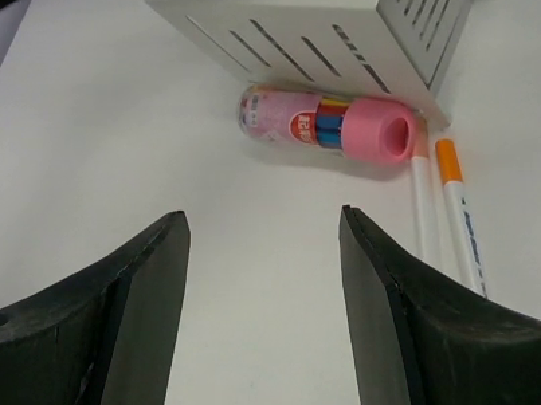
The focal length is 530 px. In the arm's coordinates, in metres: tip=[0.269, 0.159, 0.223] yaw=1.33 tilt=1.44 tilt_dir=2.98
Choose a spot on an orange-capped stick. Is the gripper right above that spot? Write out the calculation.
Orange-capped stick: at (461, 216)
Spot straight below the gripper: (467, 342)
Offset right in the picture ≈ 0.012 m
Offset up in the picture ≈ 0.069 m
Picture right, in the arm's axes = (cos(yaw), sin(yaw)) = (cos(1.33), sin(1.33)) = (0.238, 0.971)
Picture up, in the arm's axes = (-sin(yaw), cos(yaw)) = (-0.971, 0.238)
Move = offset right × picture right + offset up × picture up = 0.012 × (0.238, 0.971) + 0.069 × (-0.971, 0.238) = (-0.064, 0.028) m
Goal = tip + move = (0.269, 0.159) + (-0.064, 0.028) = (0.205, 0.187) m
Length of the move = √((-0.064)² + 0.028²) = 0.070 m
Lined up (within 0.02 m)? 0.070 ≥ 0.02, so no
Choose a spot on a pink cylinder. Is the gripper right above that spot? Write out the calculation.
Pink cylinder: at (320, 124)
Spot straight below the gripper: (467, 342)
Offset right in the picture ≈ -0.059 m
Offset up in the picture ≈ 0.141 m
Picture right, in the arm's axes = (cos(yaw), sin(yaw)) = (cos(1.33), sin(1.33)) = (0.238, 0.971)
Picture up, in the arm's axes = (-sin(yaw), cos(yaw)) = (-0.971, 0.238)
Move = offset right × picture right + offset up × picture up = -0.059 × (0.238, 0.971) + 0.141 × (-0.971, 0.238) = (-0.151, -0.024) m
Goal = tip + move = (0.269, 0.159) + (-0.151, -0.024) = (0.118, 0.135) m
Length of the move = √((-0.151)² + (-0.024)²) = 0.153 m
Lined up (within 0.02 m)? 0.153 ≥ 0.02, so no
